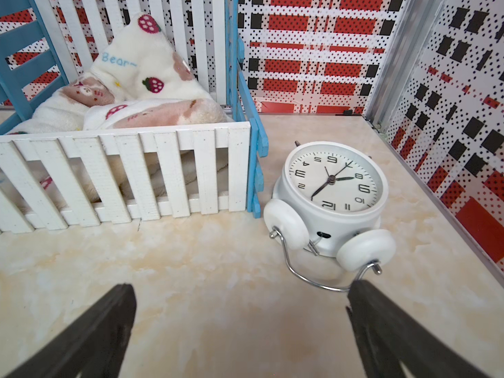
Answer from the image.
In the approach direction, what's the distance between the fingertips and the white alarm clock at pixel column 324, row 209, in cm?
10.6
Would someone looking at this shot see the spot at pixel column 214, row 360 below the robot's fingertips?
yes
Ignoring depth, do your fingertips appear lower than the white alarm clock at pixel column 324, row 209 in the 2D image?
yes
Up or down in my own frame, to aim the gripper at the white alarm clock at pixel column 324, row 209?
down
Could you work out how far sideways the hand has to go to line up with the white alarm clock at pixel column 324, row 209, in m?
0.075 to the right
